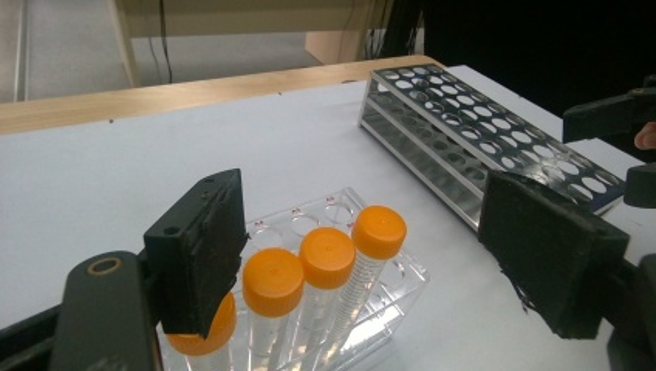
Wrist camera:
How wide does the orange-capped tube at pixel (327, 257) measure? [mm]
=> 19 mm
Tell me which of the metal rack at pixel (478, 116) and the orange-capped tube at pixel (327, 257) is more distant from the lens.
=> the metal rack
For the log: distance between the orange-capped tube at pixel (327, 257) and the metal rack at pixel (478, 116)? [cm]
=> 26.8 cm
